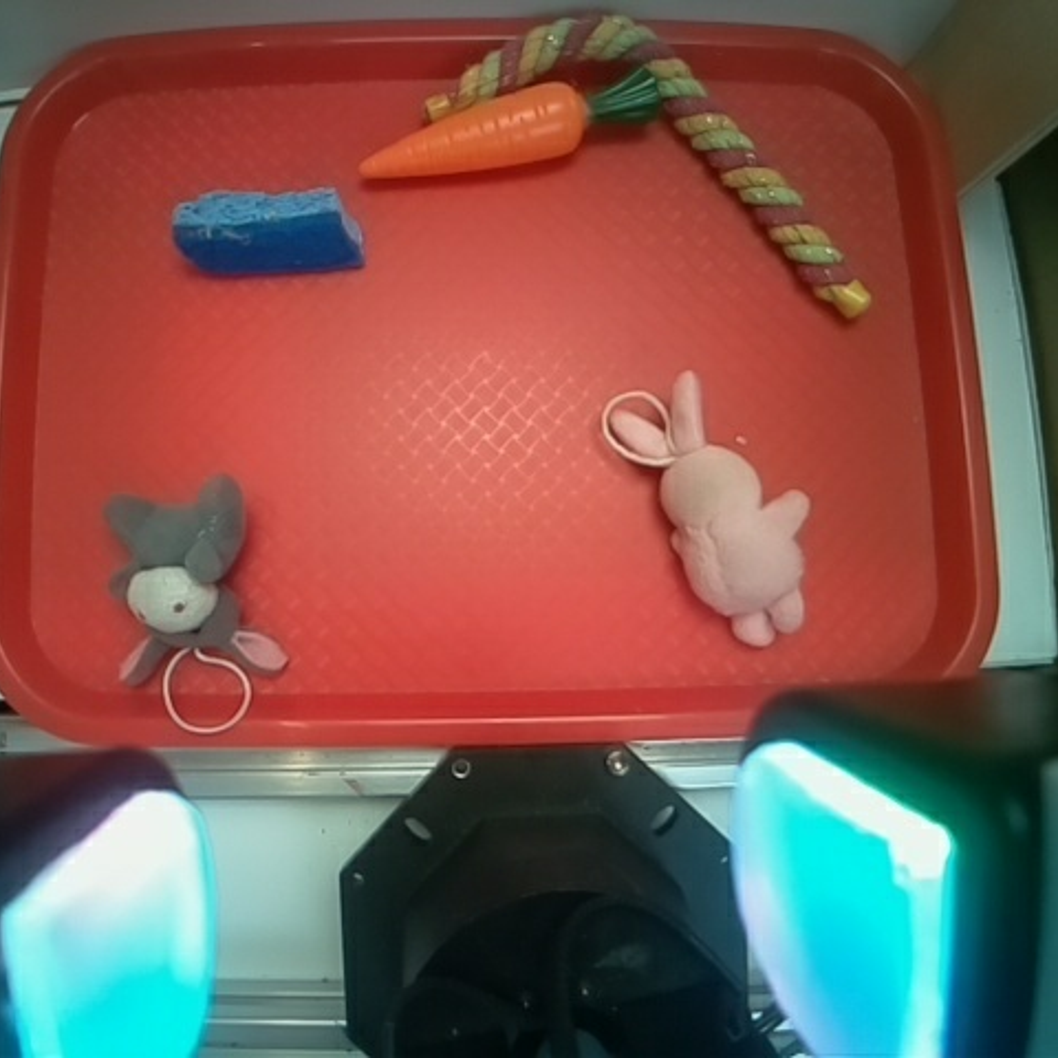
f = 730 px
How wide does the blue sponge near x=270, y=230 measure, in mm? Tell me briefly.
Measured across, the blue sponge near x=270, y=230 comes to 32 mm.

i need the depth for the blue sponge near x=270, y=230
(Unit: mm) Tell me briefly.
The range from the camera to the blue sponge near x=270, y=230 is 280 mm.

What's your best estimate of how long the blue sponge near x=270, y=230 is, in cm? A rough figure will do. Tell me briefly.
At full length, the blue sponge near x=270, y=230 measures close to 7 cm.

